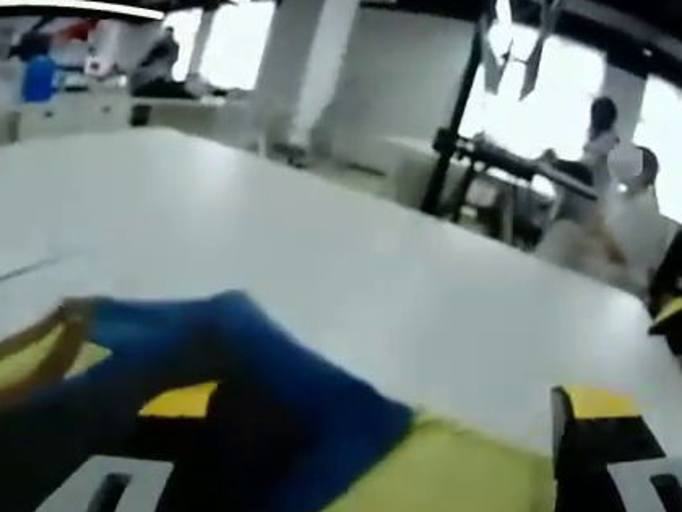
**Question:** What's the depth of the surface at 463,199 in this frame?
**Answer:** 1.829 m

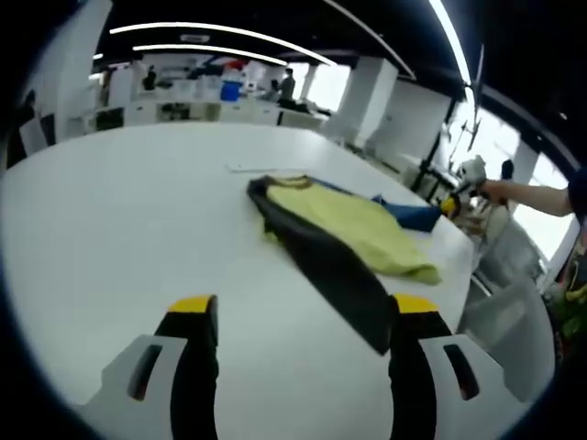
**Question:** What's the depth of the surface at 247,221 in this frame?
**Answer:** 0.323 m

